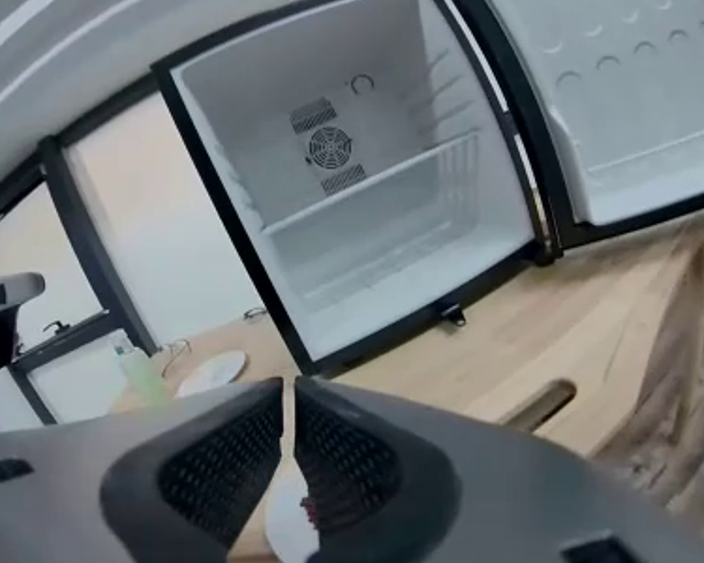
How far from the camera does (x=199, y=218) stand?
101.8cm

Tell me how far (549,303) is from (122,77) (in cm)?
145.1

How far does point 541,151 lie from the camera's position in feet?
1.086

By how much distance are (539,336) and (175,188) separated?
121.6cm

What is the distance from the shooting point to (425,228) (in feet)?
1.933

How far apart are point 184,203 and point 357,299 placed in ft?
3.017

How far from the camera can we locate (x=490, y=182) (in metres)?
0.432

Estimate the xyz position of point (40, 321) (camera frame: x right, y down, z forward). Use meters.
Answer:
(-1.526, 0.275, 0.908)

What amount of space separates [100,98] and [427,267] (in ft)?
4.484

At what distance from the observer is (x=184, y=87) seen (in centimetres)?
25.3

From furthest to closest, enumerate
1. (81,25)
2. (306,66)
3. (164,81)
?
(81,25) → (306,66) → (164,81)

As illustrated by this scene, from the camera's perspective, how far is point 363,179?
0.537 meters

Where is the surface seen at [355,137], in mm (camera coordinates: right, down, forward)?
(15, -278, 514)

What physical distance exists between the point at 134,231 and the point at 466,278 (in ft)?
4.026

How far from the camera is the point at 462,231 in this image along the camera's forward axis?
1.766 ft

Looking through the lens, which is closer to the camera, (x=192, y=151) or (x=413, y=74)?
(x=192, y=151)

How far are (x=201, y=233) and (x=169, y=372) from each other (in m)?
0.637

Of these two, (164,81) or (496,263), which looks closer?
(164,81)

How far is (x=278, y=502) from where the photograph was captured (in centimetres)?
24.0

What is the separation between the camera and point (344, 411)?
87 millimetres

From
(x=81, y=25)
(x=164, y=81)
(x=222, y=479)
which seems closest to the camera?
(x=222, y=479)

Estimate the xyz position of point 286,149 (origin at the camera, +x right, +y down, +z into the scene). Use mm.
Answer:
(-118, -249, 486)

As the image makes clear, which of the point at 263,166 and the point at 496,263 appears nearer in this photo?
the point at 496,263
